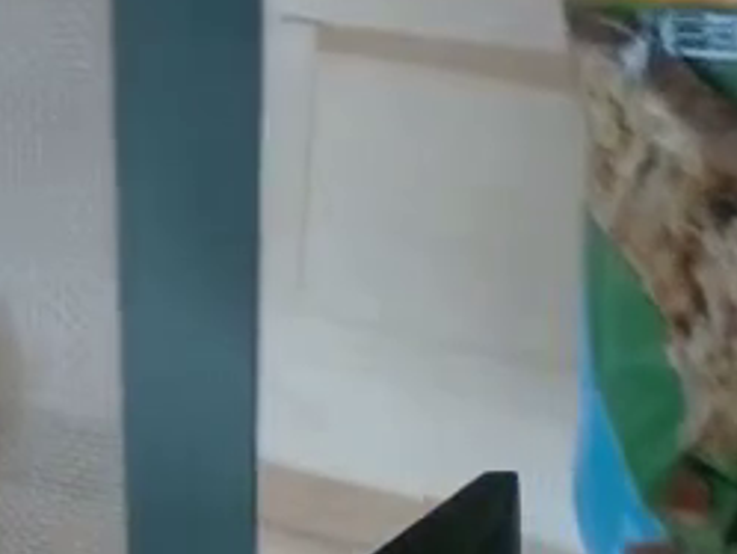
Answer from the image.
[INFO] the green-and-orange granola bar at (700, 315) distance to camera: 10.8 centimeters
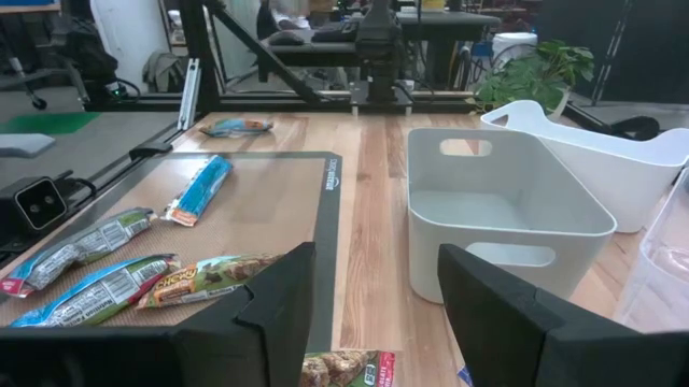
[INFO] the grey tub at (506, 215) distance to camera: 38.8 centimeters
